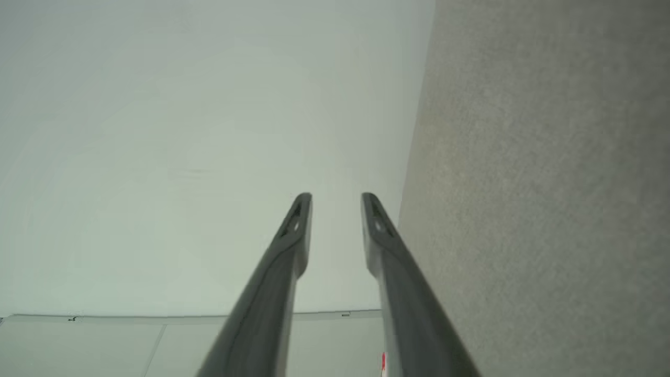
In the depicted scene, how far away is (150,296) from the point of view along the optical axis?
88.8 centimetres

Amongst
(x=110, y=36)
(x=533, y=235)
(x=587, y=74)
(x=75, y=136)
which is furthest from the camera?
(x=75, y=136)

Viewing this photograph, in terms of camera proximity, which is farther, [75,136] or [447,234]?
[75,136]

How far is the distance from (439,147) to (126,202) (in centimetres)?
82.2

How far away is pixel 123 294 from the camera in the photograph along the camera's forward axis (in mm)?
875

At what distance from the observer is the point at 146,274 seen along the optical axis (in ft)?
2.716

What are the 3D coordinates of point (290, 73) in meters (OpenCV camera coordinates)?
(-0.097, -0.246, 0.555)

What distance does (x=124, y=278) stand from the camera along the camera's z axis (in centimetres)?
83.6

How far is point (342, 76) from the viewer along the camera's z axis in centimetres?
56.4

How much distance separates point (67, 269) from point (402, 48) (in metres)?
1.189

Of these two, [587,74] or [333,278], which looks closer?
[587,74]

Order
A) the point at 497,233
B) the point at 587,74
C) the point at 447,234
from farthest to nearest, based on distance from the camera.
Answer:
the point at 447,234 → the point at 497,233 → the point at 587,74

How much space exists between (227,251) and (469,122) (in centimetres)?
81.9

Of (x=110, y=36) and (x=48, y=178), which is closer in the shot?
(x=110, y=36)

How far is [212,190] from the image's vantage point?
70.2 cm

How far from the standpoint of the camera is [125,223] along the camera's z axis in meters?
0.722

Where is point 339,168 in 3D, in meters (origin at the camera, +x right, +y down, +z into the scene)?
(0.015, -0.046, 0.692)

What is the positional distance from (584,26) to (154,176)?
0.812 meters

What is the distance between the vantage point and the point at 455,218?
0.218m

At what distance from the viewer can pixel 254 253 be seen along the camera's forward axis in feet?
2.743

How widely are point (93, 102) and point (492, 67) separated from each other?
76.7 cm

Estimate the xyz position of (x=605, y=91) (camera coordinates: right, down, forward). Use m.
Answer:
(0.115, -0.040, 0.103)

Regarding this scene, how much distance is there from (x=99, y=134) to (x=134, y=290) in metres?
0.577
